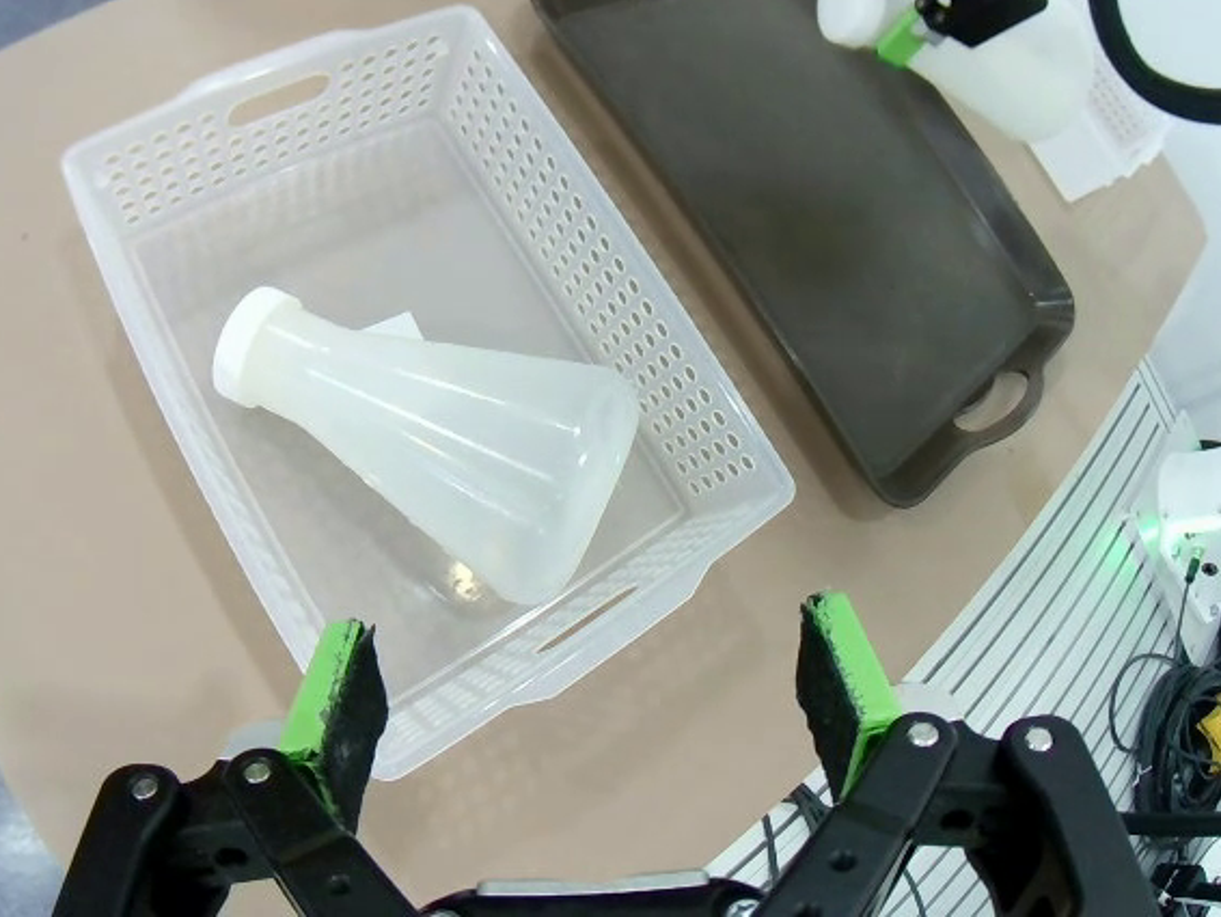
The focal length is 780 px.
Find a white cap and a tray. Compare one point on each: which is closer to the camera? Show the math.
White cap: pixel (242, 329), depth ≈ 30.2 cm
Tray: pixel (894, 270), depth ≈ 48.4 cm
Compare the depths: 30.2 < 48.4
Closer to the camera: white cap
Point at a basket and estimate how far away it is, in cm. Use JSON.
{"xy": [380, 173], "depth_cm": 39.7}
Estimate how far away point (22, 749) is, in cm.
27.1
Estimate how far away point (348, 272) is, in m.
0.378
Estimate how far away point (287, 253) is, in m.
0.372
